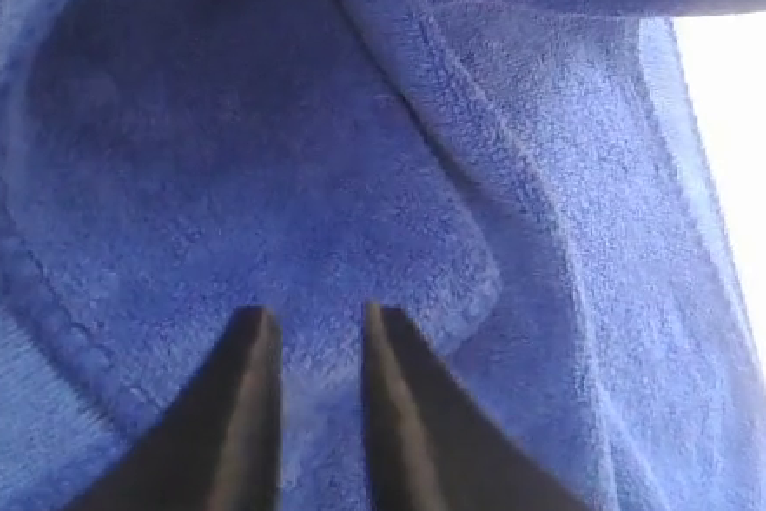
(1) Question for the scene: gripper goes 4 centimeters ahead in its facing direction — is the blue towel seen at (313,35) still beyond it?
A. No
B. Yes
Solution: B
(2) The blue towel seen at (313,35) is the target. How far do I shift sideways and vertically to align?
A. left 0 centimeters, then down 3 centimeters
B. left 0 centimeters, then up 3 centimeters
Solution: B
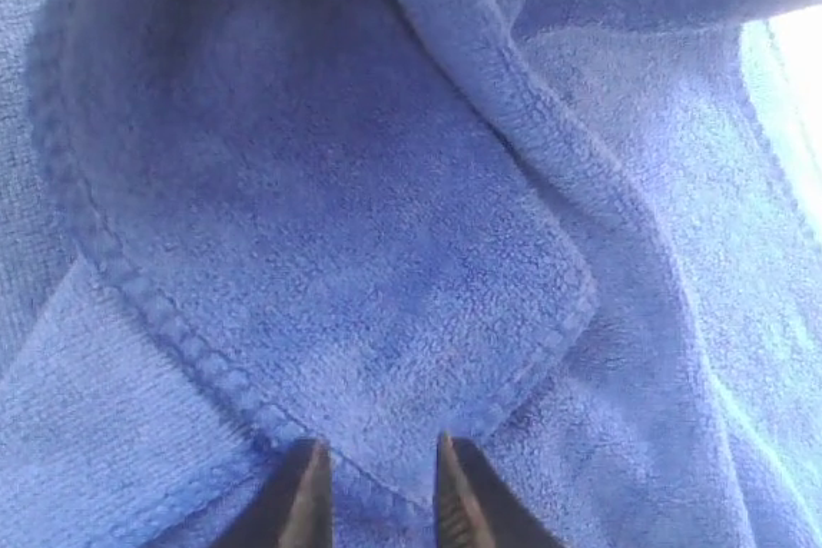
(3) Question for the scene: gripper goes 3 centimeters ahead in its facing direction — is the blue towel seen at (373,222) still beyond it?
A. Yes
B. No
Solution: A
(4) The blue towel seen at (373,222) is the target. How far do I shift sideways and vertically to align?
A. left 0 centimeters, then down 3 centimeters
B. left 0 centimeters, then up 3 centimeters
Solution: B
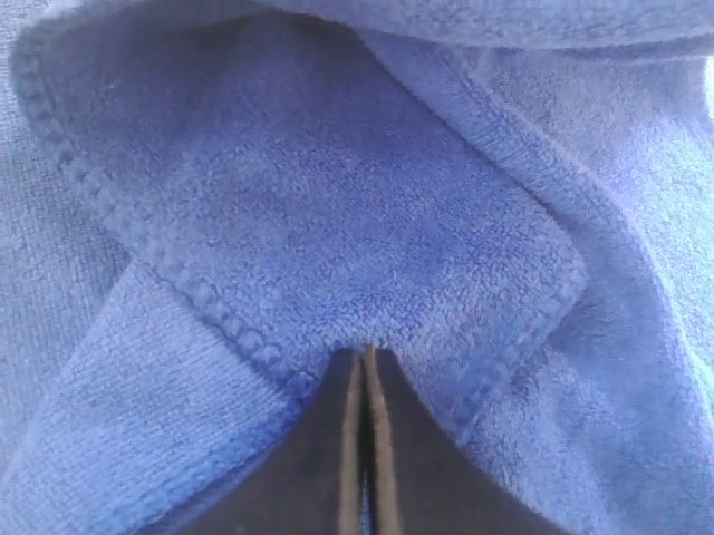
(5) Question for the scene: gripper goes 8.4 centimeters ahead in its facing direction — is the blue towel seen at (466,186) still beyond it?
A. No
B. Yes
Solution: A
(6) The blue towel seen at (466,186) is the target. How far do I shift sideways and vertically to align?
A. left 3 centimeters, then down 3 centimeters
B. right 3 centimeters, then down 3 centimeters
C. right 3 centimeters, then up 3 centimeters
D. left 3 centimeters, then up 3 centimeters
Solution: C
